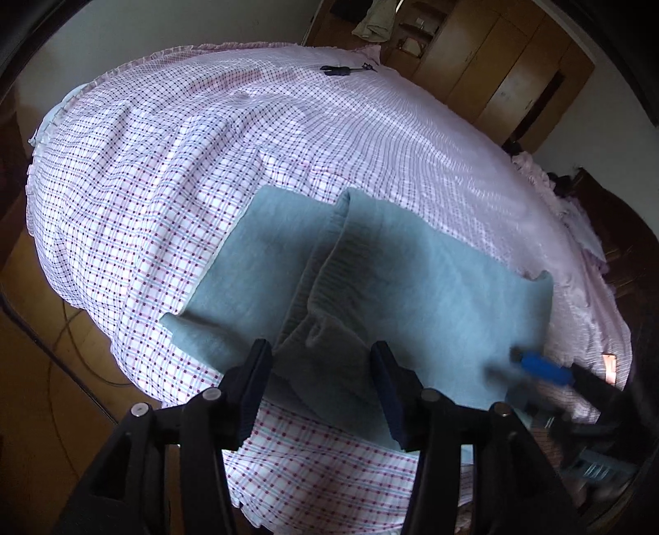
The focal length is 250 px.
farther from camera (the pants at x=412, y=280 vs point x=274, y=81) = point x=274, y=81
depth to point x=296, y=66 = 39 centimeters
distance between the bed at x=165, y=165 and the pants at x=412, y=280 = 21 centimeters
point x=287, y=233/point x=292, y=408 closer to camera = point x=292, y=408
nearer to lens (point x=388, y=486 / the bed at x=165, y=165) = point x=388, y=486
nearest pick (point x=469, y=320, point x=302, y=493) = point x=302, y=493
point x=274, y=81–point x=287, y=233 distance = 29 centimeters
